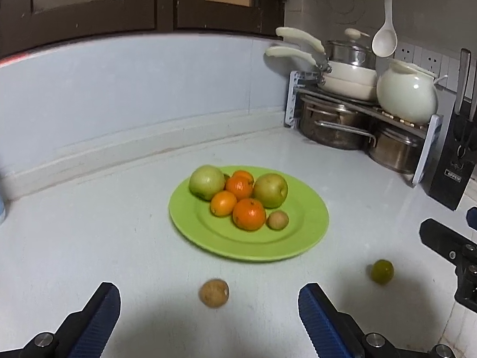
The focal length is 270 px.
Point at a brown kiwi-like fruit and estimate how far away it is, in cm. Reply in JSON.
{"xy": [213, 292], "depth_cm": 23.9}
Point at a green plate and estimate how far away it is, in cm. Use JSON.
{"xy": [303, 233], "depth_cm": 32.1}
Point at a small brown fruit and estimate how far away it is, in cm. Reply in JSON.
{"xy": [277, 220], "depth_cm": 32.9}
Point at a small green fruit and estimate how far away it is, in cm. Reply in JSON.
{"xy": [382, 271], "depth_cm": 25.6}
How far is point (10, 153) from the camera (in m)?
0.373
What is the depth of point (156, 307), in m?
0.249
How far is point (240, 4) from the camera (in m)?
0.537
